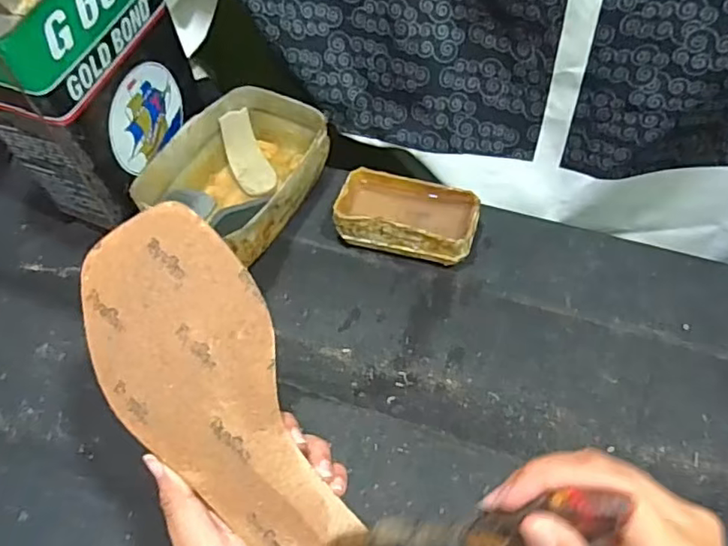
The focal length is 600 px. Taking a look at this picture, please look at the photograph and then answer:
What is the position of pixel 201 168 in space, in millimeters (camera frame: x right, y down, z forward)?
(-165, -106, 605)

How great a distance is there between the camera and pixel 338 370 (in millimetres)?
535

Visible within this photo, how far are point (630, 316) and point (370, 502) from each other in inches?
10.73

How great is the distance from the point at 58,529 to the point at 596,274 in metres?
0.484

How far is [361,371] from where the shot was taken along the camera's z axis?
53.4cm

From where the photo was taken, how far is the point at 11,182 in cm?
63.2

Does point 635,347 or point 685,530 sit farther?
point 635,347

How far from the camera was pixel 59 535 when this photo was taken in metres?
0.435

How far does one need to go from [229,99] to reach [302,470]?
421mm

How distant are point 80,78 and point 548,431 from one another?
46.8 centimetres

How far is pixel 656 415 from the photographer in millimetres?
490

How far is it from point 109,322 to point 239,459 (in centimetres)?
9.3

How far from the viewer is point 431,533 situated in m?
0.257

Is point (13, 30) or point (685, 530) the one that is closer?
point (685, 530)

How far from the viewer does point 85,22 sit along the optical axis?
45.1 cm

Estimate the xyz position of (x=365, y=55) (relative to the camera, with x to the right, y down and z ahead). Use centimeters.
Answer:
(0.2, -24.3, 66.8)

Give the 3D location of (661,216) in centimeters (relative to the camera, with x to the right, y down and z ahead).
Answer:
(36.4, -6.9, 73.0)

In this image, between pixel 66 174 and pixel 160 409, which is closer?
pixel 160 409

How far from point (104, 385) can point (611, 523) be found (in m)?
0.226

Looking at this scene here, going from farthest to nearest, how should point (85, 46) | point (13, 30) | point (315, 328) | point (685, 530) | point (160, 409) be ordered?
1. point (315, 328)
2. point (85, 46)
3. point (13, 30)
4. point (160, 409)
5. point (685, 530)

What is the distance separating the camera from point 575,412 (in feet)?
1.634

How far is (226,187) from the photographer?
621 mm

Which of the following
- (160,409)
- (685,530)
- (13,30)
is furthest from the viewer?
(13,30)
